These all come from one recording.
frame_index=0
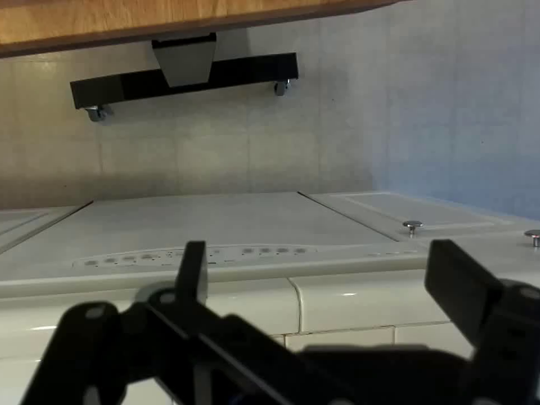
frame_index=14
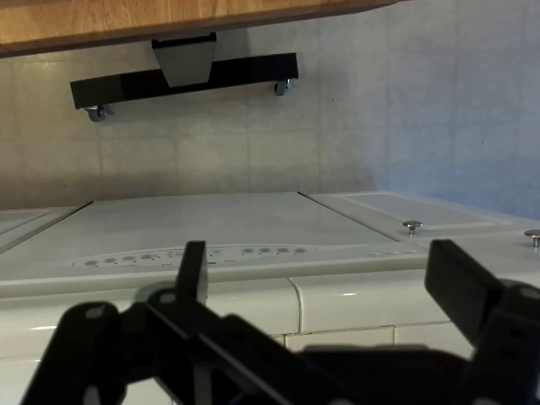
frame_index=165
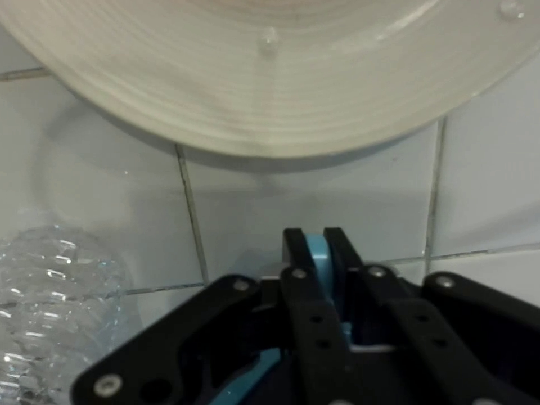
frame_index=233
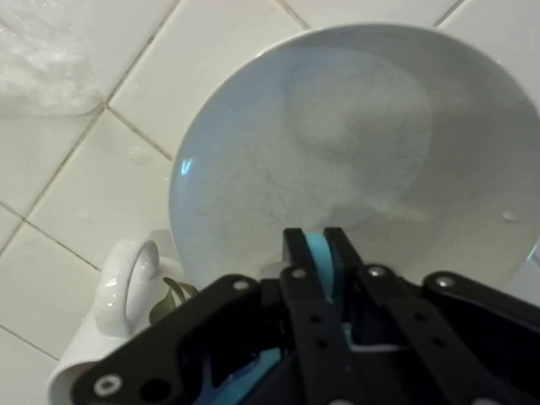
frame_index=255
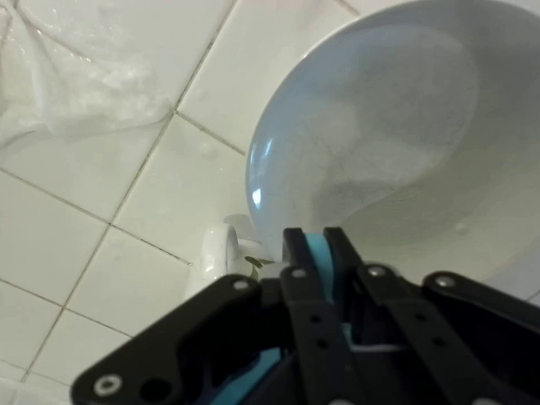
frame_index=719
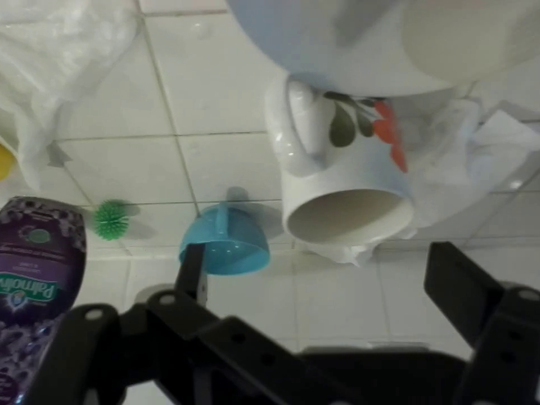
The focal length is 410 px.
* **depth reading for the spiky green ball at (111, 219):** 42.1cm
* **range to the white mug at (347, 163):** 26.7cm
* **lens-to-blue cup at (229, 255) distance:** 48.6cm
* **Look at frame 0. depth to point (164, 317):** 10.6cm
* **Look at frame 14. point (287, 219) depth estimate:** 77.3cm
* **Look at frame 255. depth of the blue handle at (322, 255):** 15.3cm
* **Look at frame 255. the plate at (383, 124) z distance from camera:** 27.9cm
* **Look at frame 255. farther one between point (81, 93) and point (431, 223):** Point (431, 223)
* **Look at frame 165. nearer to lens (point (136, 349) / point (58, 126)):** Point (136, 349)
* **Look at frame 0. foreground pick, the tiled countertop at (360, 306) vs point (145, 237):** The tiled countertop at (360, 306)
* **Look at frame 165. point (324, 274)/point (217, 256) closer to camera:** Point (324, 274)
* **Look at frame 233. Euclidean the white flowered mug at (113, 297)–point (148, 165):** 9.1cm
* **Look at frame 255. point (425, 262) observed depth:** 32.6cm
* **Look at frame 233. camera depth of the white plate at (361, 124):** 24.3cm
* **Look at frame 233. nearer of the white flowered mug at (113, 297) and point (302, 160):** The white flowered mug at (113, 297)
